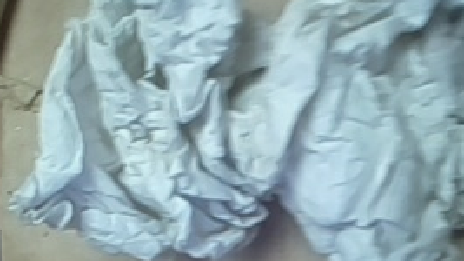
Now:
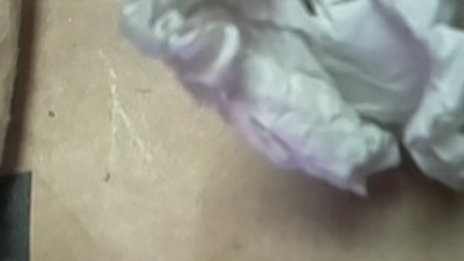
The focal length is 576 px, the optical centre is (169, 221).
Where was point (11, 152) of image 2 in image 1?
out of view
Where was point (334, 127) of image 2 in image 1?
[138, 239]
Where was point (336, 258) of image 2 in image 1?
out of view
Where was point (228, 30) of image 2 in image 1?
[67, 205]
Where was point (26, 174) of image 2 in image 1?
out of view
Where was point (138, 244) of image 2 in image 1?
out of view
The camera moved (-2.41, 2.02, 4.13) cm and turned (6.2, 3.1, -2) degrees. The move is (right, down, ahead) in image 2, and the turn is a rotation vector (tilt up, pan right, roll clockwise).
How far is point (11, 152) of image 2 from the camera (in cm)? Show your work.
Same point in image 1: out of view, so can't triangulate
Depth by eye ~ 7.9 cm
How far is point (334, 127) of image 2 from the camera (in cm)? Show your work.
Same point in image 1: (138, 239)
Lens distortion: small
Corrected for the turn = (138, 239) rotated by (-6.2, -3.1, 2) degrees = (104, 300)
Shift in x = 104 - 334 = -230 px
Pixels from centre = 104 - 169 = -65 px
Depth = (focal length * move right - pixels from centre * move ahead) / shift = (576 * (-2.41) - (-65) * 4.13) / (-230) = (-1388.16 - (-268.45)) / (-230) = -1119.71 / (-230) = 4.9 cm
